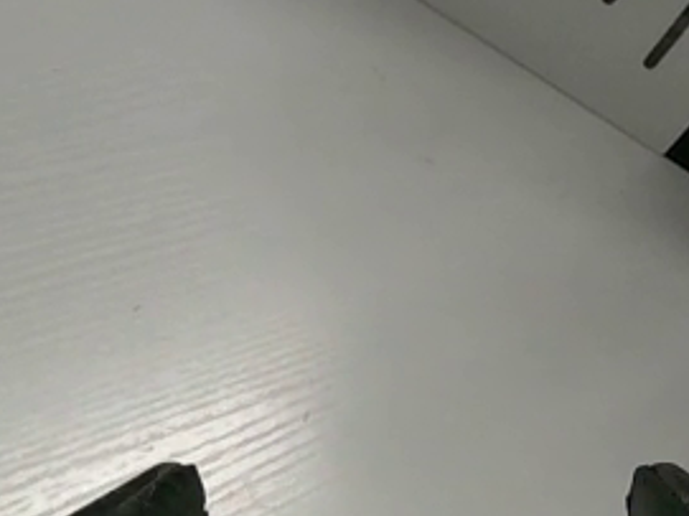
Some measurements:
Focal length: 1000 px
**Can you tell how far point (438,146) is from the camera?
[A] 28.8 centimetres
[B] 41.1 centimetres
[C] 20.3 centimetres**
[B] 41.1 centimetres

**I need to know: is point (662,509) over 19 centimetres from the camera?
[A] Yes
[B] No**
[B] No

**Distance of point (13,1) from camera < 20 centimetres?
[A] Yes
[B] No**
[B] No

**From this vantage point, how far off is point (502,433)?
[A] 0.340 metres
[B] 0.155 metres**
[A] 0.340 metres

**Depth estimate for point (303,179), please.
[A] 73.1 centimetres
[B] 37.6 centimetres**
[B] 37.6 centimetres

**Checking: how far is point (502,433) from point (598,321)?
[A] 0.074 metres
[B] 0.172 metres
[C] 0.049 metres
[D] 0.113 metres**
[A] 0.074 metres

